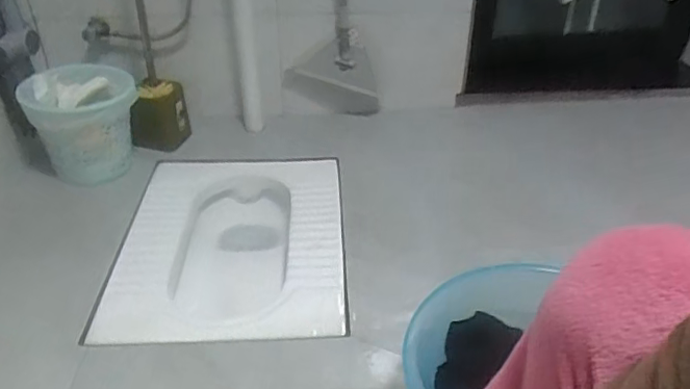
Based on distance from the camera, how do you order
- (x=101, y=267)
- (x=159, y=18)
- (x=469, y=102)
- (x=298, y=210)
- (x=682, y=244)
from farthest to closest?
(x=469, y=102), (x=159, y=18), (x=298, y=210), (x=101, y=267), (x=682, y=244)

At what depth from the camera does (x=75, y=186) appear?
124.2cm

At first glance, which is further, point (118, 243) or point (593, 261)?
point (118, 243)

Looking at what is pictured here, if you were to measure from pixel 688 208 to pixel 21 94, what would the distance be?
58.91 inches

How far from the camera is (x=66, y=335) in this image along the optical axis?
93.4 cm

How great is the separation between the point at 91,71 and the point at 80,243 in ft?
1.483

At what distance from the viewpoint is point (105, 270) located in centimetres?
108.8

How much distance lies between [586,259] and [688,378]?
0.444ft

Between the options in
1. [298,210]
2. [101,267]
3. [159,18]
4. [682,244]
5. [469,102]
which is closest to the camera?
[682,244]

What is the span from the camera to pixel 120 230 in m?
1.190

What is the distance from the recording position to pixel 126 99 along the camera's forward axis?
52.42 inches

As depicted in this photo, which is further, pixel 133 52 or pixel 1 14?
pixel 133 52

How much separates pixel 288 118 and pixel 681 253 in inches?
53.44

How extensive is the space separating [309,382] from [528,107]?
1091 millimetres

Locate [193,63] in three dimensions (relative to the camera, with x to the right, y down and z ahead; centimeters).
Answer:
(-40.0, -34.4, 151.9)

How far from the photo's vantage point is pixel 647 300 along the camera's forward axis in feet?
1.073

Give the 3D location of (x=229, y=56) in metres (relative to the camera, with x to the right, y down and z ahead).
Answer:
(-0.303, -0.362, 1.514)

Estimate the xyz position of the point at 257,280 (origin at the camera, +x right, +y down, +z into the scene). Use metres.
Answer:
(-0.197, 0.194, 1.308)

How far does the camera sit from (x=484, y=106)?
5.343 feet

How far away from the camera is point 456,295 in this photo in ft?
2.824

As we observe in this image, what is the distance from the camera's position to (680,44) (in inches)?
68.93

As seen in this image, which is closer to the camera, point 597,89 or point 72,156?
point 72,156

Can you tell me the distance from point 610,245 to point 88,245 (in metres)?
1.029
